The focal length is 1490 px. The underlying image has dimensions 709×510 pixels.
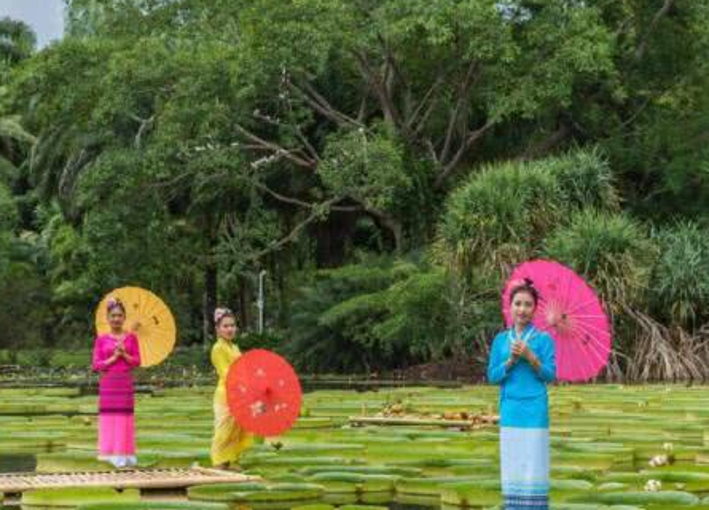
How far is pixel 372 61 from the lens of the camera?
33921mm

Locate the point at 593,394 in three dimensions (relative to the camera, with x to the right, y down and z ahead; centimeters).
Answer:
(307, 179, 1916)

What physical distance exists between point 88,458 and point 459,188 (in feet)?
62.2

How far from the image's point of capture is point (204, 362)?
3624 cm

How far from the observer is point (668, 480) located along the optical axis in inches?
343

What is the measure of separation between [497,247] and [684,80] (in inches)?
435

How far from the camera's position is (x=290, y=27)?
29673 mm

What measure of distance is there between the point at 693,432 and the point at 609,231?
13.1 metres

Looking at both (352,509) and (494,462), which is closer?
(352,509)

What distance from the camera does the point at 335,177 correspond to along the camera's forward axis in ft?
101

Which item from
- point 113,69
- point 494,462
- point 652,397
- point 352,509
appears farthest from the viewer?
point 113,69

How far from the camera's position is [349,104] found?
35983 millimetres

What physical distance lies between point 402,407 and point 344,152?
52.3 ft

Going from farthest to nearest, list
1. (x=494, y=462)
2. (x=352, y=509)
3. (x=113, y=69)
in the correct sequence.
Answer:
(x=113, y=69) > (x=494, y=462) > (x=352, y=509)

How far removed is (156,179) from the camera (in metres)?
32.8

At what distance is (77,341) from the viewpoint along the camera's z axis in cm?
4873

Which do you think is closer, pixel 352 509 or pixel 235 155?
pixel 352 509

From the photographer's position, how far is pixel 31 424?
14.1 metres

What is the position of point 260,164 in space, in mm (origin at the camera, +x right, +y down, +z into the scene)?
(-2133, -2043, 33757)

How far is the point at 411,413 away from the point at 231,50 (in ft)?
57.0

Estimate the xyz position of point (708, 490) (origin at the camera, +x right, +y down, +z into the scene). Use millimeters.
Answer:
(2059, 1368, 8686)

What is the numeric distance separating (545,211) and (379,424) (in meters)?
13.2

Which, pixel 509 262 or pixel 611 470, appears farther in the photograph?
pixel 509 262
